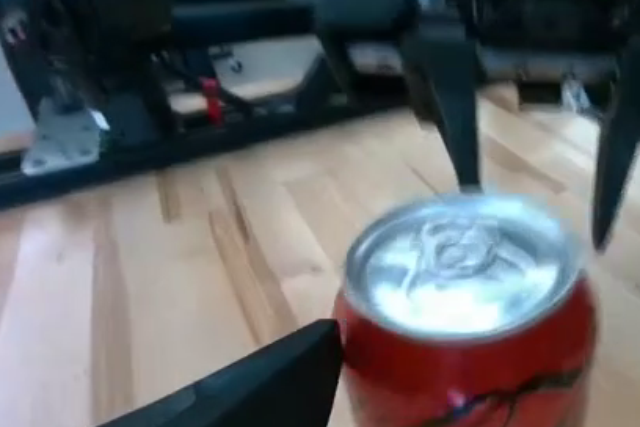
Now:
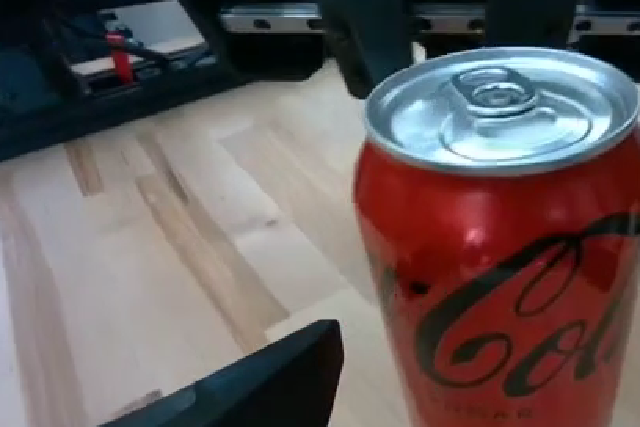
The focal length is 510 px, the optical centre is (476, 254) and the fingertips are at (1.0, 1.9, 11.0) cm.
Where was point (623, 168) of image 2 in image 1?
[560, 329]
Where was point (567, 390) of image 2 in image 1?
out of view
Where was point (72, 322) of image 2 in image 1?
[136, 340]
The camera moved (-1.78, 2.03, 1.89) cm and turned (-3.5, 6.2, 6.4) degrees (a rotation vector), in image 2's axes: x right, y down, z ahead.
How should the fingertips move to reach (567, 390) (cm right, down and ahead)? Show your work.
Match in image 1: out of view, so can't triangulate
Estimated depth ~ 11.9 cm
Right of the camera = (x - centre x) * depth / focal length = (567 - 476) * 11.9 / 510 = 2.1 cm
Down from the camera = (y - centre y) * depth / focal length = (390 - 254) * 11.9 / 510 = 3.2 cm
Offset = (right, down, depth) - fingertips = (2.1, 3.2, 11.9) - (1.0, 1.9, 11.0) = (1.1, 1.3, 0.9) cm
Would closing now pinch that exact spot? maybe
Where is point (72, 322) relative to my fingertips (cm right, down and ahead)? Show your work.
Match in image 1: (136, 340)
Lens distortion: small
With the camera's turn undone = (136, 340) rotated by (3.5, -6.2, -6.4) degrees = (66, 357)
Parallax in y = 357 - 322 = 35 px
Pixels from centre = 357 - 254 = 103 px
Depth = (focal length * move down - pixels from centre * move ahead) / parallax = (510 * 2.03 - 103 * 1.89) / 35 = (1035.3 - 194.67) / 35 = 840.63 / 35 = 24.0 cm
Right of the camera ~ -19.3 cm
Down from the camera ~ 3.2 cm
Offset = (right, down, depth) - fingertips = (-19.3, 3.2, 24.0) - (1.0, 1.9, 11.0) = (-20.3, 1.3, 13.0) cm
Would closing now pinch that exact spot? no
